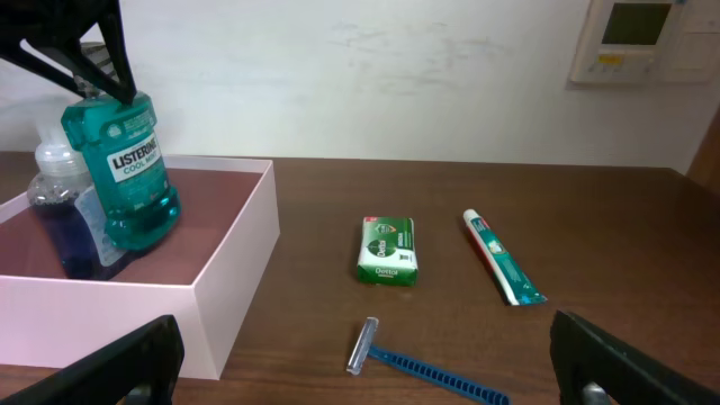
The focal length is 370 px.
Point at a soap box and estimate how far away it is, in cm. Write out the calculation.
Pixel: (386, 260)
Opposite edges: (360, 251), (414, 251)
Span in pixels = 414 - 360 = 54 px
Actual span ~ 5.3 cm
Depth = focal length * actual span / span in pixels = 370 * 5.3 / 54 = 36.3 cm
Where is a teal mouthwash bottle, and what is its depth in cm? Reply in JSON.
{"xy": [108, 125], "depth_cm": 28.0}
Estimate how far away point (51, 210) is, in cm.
30.6
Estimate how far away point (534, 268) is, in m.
0.385
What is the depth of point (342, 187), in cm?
53.6
